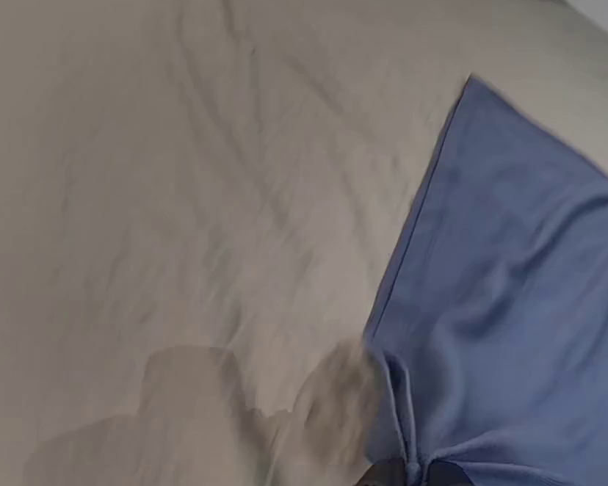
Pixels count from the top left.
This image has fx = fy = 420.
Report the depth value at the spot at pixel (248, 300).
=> 10 in
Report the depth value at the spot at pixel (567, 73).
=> 23 in
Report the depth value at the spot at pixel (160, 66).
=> 14 in
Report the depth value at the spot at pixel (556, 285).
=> 12 in
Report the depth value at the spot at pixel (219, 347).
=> 9 in
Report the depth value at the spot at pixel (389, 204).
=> 13 in
